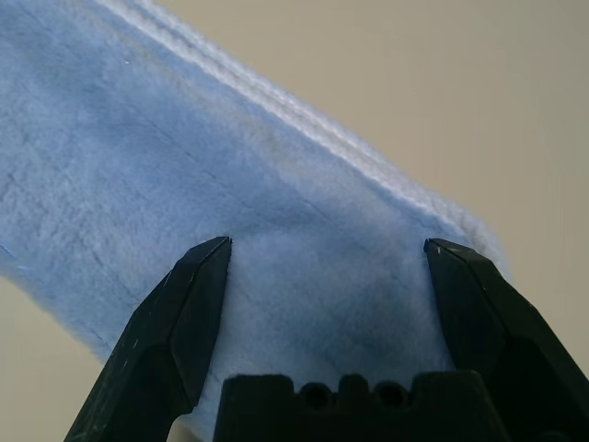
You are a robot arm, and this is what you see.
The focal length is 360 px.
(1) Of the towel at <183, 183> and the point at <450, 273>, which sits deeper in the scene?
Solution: towel at <183, 183>
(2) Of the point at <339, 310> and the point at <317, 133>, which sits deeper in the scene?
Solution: point at <317, 133>
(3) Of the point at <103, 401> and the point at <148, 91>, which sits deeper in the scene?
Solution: point at <148, 91>
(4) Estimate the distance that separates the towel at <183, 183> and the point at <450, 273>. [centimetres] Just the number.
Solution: 9.2
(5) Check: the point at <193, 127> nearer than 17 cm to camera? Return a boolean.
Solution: true
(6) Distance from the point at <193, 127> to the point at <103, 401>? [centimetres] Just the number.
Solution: 9.7
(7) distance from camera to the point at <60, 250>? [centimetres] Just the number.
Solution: 12.0
